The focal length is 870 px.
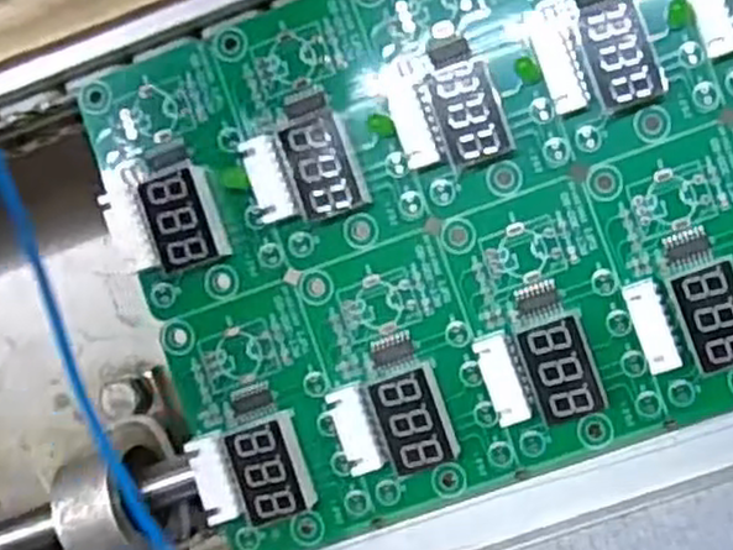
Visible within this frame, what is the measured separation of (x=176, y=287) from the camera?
224mm

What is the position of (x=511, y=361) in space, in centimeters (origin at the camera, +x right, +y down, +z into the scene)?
(3.3, 2.0, 19.9)

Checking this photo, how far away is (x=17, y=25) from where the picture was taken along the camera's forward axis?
0.22m

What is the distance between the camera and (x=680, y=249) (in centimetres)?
19.1

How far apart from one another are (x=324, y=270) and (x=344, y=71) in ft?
0.16

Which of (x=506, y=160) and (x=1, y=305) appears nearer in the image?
(x=506, y=160)

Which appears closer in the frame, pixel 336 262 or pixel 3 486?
pixel 336 262

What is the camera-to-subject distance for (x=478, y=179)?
0.20m

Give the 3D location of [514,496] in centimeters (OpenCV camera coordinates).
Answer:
(3.5, 5.1, 20.3)

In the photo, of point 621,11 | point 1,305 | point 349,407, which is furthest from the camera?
point 1,305

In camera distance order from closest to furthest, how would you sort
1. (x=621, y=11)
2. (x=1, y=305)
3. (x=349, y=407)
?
(x=621, y=11)
(x=349, y=407)
(x=1, y=305)

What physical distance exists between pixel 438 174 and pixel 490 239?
2.0 centimetres

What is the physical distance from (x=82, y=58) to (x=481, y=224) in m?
0.11

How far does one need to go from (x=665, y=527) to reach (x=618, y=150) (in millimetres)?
84

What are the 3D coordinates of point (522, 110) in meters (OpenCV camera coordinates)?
(0.036, -0.038, 0.198)

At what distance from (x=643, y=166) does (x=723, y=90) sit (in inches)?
0.99

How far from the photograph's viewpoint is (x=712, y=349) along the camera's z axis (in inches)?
7.27

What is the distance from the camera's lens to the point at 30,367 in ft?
1.20

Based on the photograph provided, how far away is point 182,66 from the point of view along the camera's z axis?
220mm

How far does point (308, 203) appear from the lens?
0.679 feet

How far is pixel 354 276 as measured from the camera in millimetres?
214

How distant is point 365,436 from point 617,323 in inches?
2.53

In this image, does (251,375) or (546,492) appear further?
(251,375)
